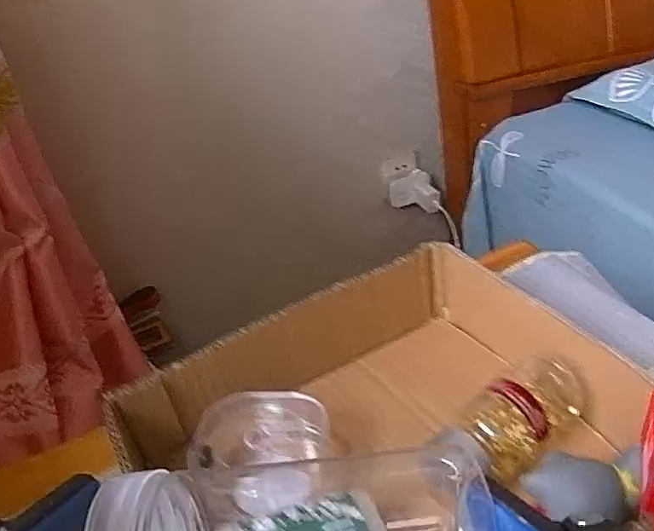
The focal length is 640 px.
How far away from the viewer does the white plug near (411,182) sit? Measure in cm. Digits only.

124.3

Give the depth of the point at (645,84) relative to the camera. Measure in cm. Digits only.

96.1

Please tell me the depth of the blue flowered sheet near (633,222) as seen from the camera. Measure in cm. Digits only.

78.2

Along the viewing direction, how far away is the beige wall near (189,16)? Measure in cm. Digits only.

95.6

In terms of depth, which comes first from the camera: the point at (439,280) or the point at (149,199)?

point at (439,280)

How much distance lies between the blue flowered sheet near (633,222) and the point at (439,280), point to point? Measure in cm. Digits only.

47.2

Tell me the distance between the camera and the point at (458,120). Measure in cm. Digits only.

107.0

